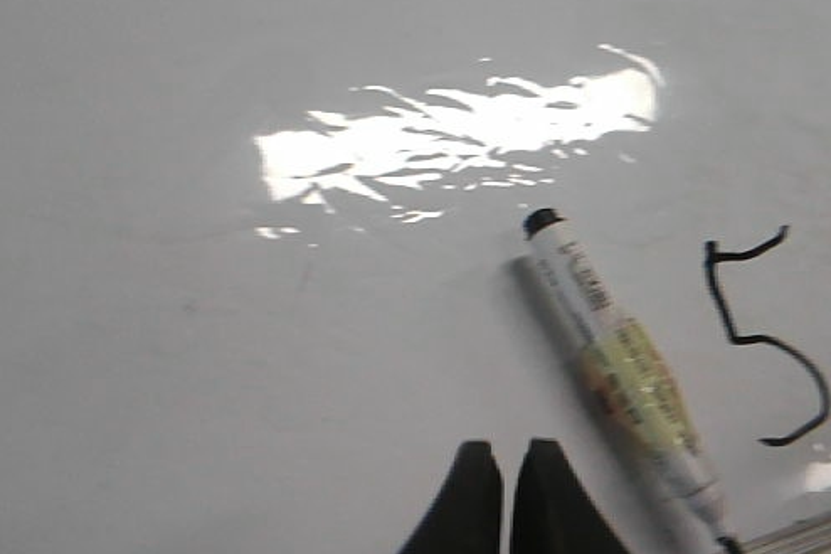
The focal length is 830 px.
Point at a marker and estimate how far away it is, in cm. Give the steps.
Position in the image: (623, 369)
Edges: (602, 408), (667, 368)
Apparent span = √((667 - 602)² + (408 - 368)²) = 76 px
True span ≈ 2.6 cm
Depth = focal length × true span / apparent span = 830 × 2.6 / 76 = 28.4 cm
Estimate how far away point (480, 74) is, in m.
0.322
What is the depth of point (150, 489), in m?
0.251
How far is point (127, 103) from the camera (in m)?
0.285
